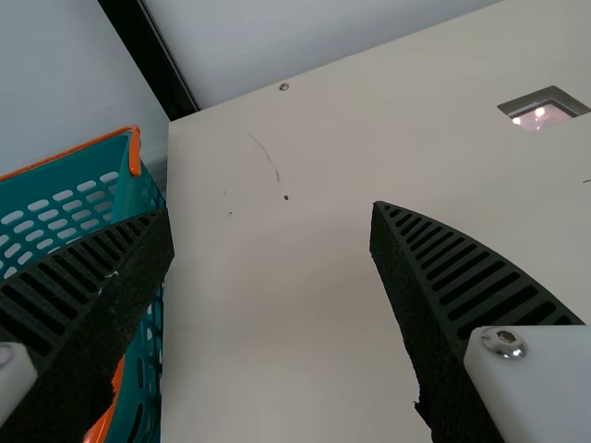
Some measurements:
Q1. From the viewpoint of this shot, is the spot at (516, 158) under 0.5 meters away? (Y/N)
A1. Y

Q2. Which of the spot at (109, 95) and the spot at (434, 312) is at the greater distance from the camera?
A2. the spot at (109, 95)

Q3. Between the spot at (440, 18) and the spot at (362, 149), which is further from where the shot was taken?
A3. the spot at (440, 18)

